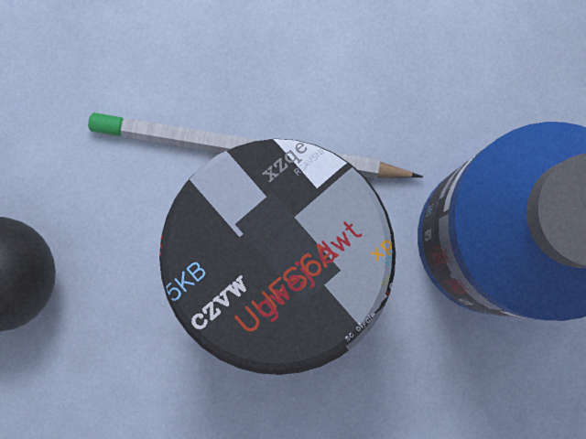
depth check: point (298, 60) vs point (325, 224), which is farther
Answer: Point (298, 60)
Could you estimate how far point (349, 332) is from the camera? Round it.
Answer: Approx. 29 cm
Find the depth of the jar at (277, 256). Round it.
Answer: Approx. 29 cm
